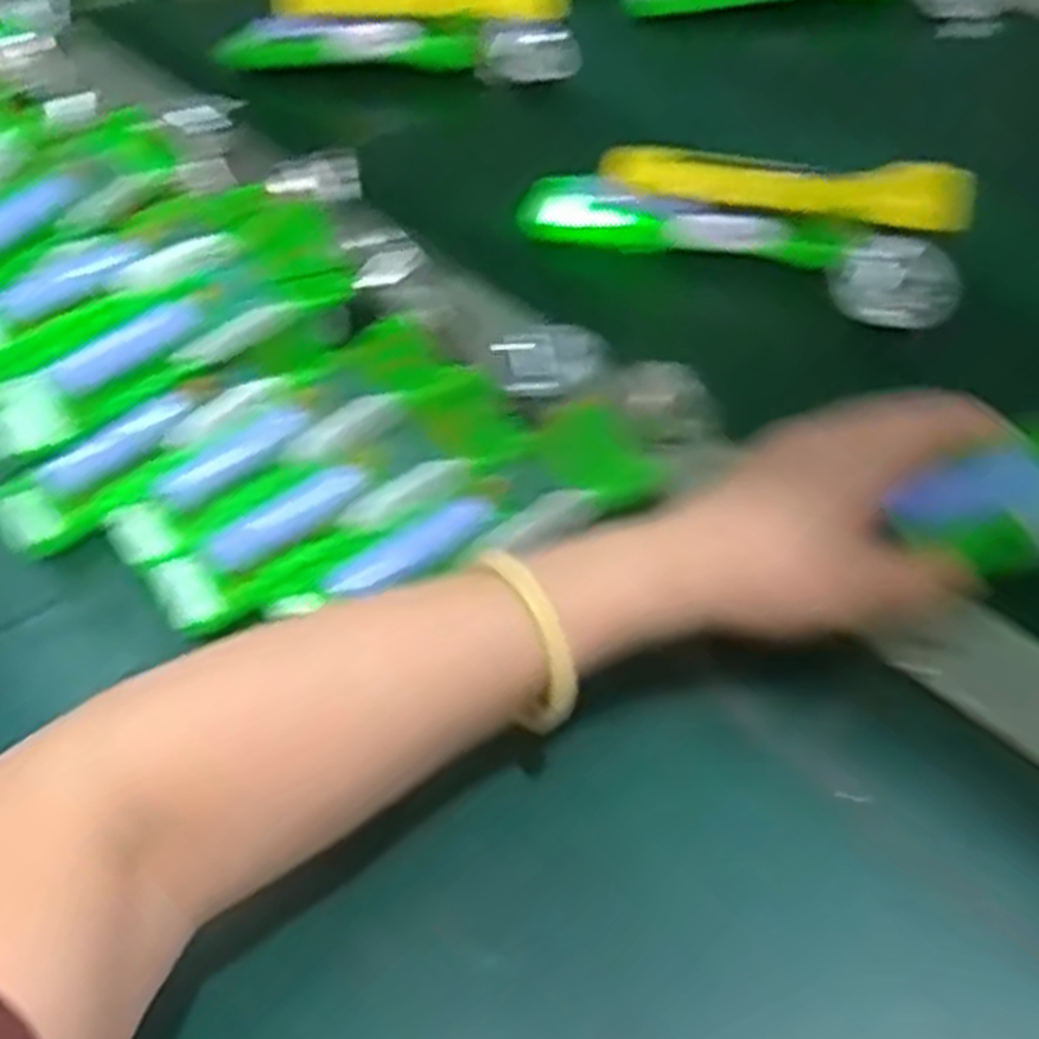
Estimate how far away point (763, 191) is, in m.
0.55
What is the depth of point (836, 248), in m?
0.55
